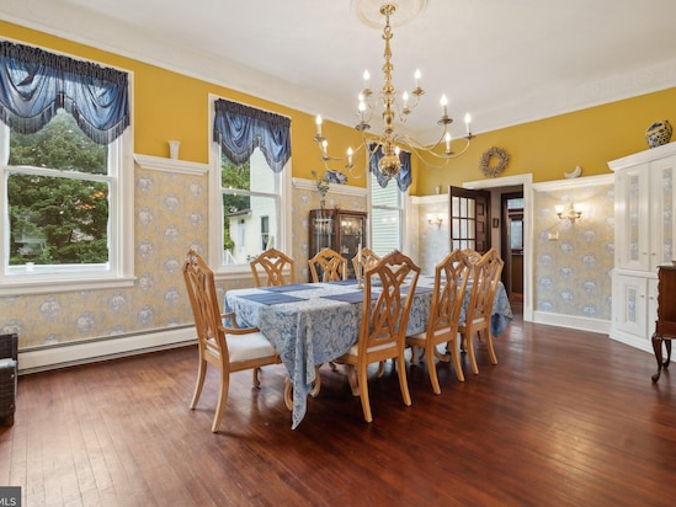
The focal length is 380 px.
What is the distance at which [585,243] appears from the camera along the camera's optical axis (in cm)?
510

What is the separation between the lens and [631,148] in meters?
4.73

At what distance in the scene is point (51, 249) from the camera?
135 inches

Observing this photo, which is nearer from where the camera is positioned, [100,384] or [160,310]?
[100,384]

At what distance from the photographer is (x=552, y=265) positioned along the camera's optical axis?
5.44 meters

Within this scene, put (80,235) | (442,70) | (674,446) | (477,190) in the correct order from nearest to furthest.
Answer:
(674,446), (80,235), (442,70), (477,190)

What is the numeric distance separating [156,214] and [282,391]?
2320mm

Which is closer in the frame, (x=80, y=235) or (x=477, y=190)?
(x=80, y=235)

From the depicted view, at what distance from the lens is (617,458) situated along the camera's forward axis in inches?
80.1

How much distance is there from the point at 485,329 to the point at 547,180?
9.85ft

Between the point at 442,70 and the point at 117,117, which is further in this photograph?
the point at 442,70

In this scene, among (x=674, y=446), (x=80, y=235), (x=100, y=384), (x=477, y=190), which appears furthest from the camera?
(x=477, y=190)

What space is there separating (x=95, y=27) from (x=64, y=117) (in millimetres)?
903

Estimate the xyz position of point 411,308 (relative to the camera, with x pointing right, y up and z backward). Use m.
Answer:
(0.56, -0.42, -2.88)

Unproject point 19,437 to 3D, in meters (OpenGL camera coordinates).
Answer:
(-1.88, -1.08, -2.18)

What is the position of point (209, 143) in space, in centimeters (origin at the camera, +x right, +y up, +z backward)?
(-148, 128, -431)

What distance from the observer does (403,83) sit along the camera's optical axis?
4864 millimetres

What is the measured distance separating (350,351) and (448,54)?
3.49 metres

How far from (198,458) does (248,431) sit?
35 cm

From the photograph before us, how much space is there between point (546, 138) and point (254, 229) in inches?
171

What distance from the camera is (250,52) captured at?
4.16m

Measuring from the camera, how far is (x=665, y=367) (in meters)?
3.53

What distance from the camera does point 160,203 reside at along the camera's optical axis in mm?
3935
